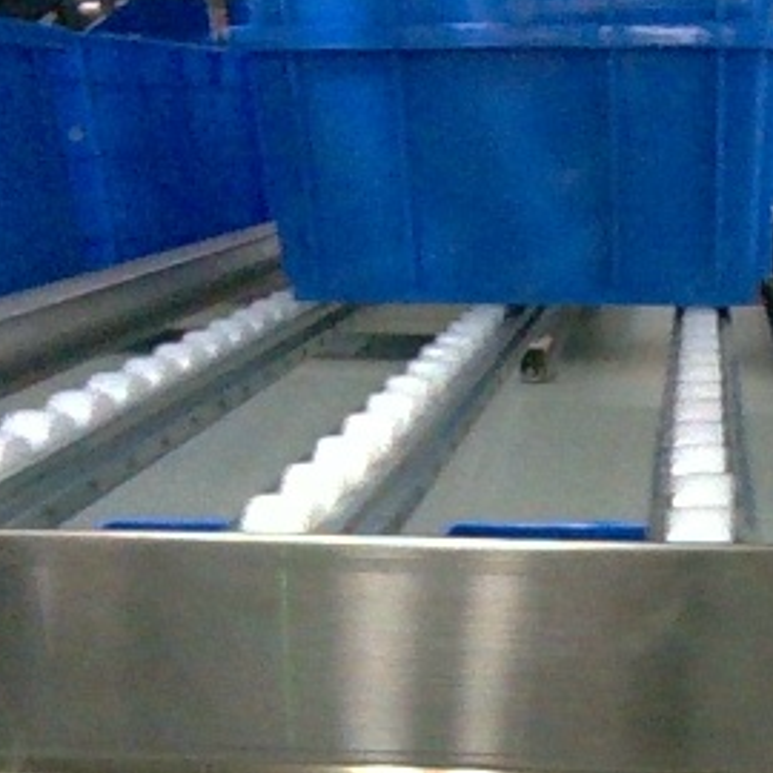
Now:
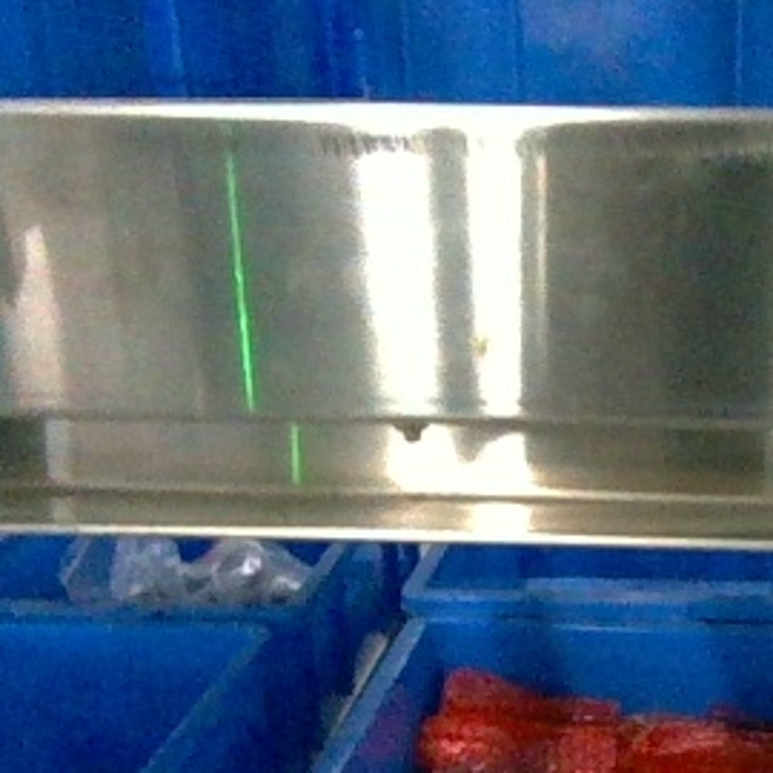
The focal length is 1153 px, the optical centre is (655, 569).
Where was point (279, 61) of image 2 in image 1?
[210, 193]
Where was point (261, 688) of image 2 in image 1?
out of view
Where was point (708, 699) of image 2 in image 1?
out of view
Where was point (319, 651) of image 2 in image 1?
hidden
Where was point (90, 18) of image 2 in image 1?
[15, 206]
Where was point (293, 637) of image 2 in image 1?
hidden
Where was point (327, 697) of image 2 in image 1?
out of view
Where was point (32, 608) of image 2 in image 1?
out of view
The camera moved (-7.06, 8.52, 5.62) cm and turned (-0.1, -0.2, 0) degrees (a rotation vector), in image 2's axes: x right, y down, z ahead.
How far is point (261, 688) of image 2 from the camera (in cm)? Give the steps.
Match in image 1: out of view, so can't triangulate
Depth by eye ≈ 88.3 cm
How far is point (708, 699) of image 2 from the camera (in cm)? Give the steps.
Match in image 1: out of view, so can't triangulate
Depth by eye ≈ 92.0 cm
